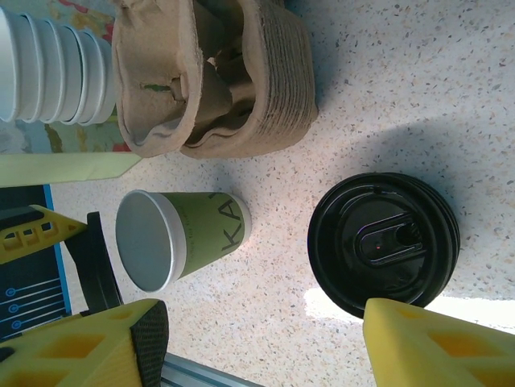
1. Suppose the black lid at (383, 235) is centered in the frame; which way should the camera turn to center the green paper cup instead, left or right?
Left.
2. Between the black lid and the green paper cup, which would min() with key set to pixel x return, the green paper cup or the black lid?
The green paper cup.
